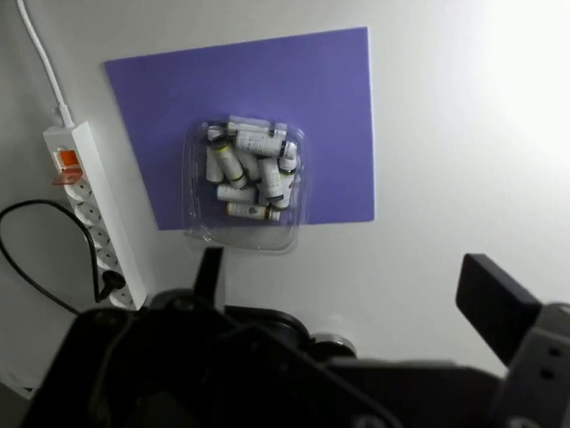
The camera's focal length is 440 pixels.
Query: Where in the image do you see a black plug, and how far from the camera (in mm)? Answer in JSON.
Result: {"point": [113, 281], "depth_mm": 692}
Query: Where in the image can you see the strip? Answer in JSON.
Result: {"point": [111, 216]}
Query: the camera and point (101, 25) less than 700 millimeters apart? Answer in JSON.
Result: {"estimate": true}
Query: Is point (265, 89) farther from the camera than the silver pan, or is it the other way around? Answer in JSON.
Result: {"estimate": null}
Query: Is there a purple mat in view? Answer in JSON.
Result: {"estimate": true}
